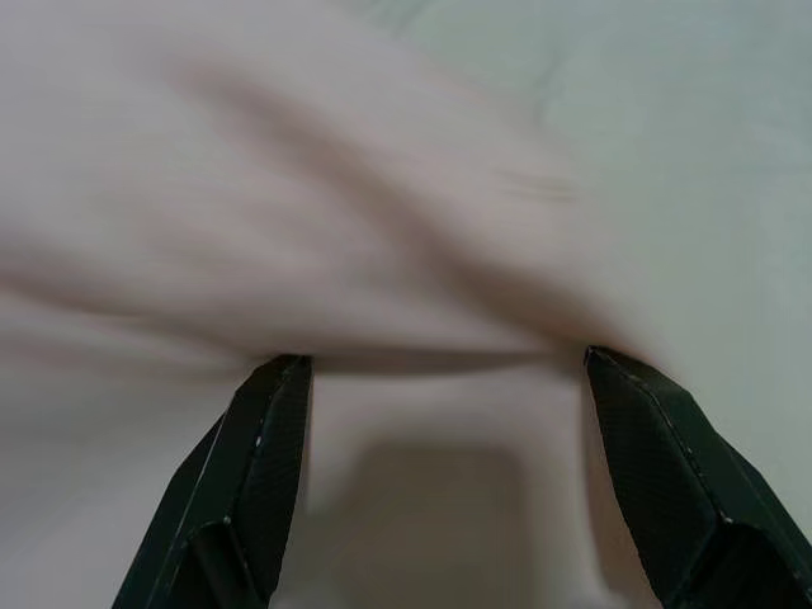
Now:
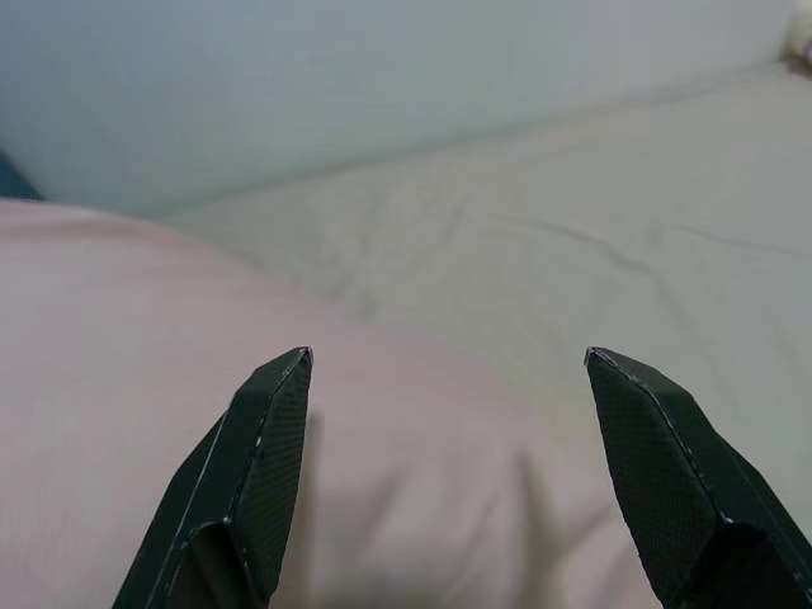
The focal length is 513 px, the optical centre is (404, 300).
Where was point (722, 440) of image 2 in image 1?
on the gripper
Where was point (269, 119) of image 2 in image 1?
out of view
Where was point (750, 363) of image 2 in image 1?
out of view
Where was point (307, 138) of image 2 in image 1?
out of view
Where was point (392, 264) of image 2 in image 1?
out of view
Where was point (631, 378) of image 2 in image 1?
on the gripper
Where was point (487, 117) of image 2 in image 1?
out of view
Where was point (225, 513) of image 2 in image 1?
on the gripper
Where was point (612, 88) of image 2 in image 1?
out of view
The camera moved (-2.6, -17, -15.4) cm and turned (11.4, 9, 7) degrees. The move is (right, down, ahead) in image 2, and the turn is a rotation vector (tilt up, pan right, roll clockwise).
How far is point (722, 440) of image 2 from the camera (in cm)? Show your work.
Same point in image 1: it moves with the camera, so can't triangulate
Depth ≈ 7.8 cm
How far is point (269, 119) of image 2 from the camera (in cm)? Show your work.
Same point in image 1: out of view, so can't triangulate
Depth ≈ 83.6 cm
